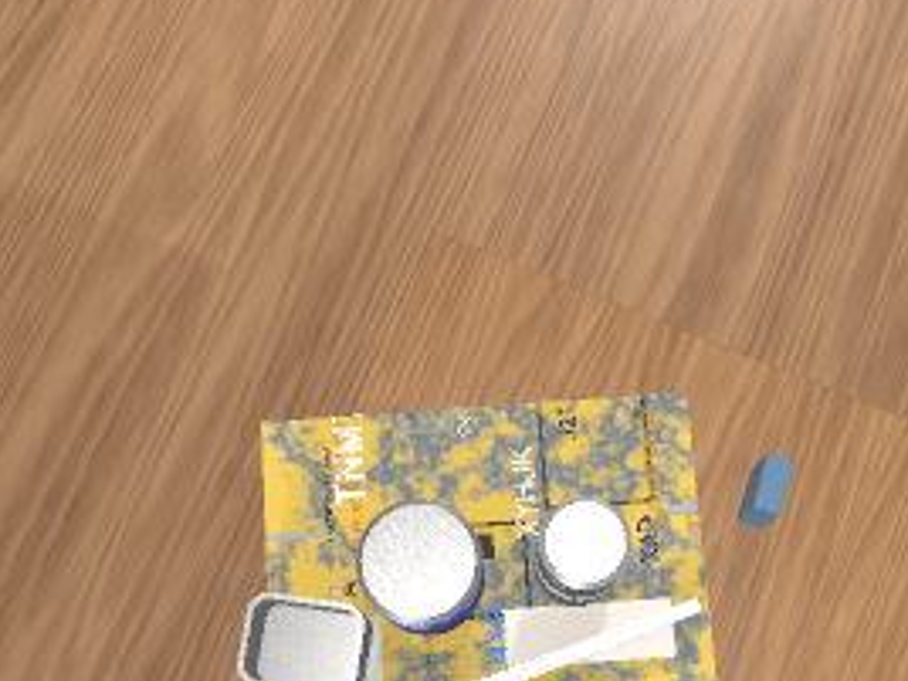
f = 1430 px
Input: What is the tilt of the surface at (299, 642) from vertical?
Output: 90°.
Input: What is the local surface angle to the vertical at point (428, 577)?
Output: 90°.
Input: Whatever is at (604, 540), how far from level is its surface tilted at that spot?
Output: 1°.
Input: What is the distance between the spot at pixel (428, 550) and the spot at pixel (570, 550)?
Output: 0.085 m.
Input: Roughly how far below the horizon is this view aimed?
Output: 75°.
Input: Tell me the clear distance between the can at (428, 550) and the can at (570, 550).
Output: 0.032 m.
